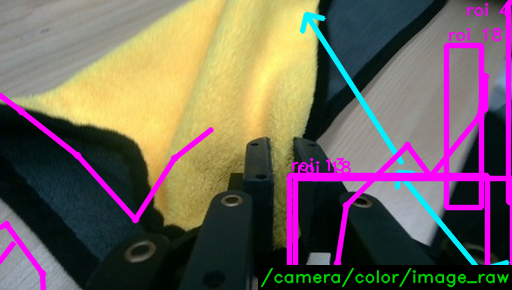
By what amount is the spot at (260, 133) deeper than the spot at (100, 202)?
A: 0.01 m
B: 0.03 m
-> B: 0.03 m
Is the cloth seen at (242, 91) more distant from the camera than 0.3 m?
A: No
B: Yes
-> A: No
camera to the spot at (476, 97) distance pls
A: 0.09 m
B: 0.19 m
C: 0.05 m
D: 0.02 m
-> B: 0.19 m
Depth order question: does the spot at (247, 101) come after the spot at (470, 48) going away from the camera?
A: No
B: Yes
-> A: No
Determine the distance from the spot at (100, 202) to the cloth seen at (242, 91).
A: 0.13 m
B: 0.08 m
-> B: 0.08 m
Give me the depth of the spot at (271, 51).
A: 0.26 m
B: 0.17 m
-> B: 0.17 m
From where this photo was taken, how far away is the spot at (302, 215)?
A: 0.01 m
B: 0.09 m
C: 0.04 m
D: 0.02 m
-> B: 0.09 m
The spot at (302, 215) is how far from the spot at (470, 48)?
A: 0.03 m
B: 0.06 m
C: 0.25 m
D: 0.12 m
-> C: 0.25 m
